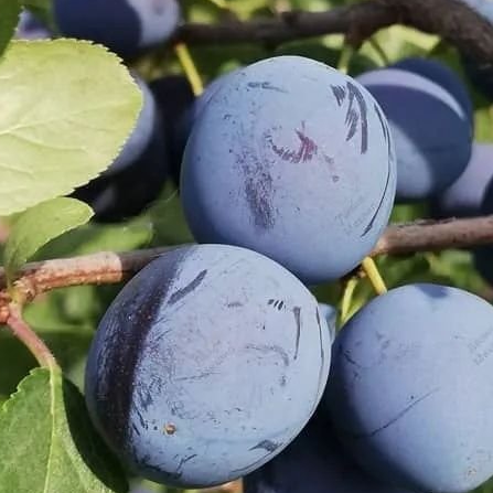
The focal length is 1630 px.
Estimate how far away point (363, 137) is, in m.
0.162
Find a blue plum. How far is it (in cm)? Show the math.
Position in the image: (206, 366)
Opposite edges: (116, 451), (297, 280)
Size in the image = sqrt((297 - 116)^2 + (451 - 280)^2) = 249 px
Physical size: about 2.3 cm
Distance = focal length * physical size / size in the image = 1630 * 2.3 / 249 = 15.1 cm
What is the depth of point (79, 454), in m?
0.159
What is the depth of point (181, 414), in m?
0.150
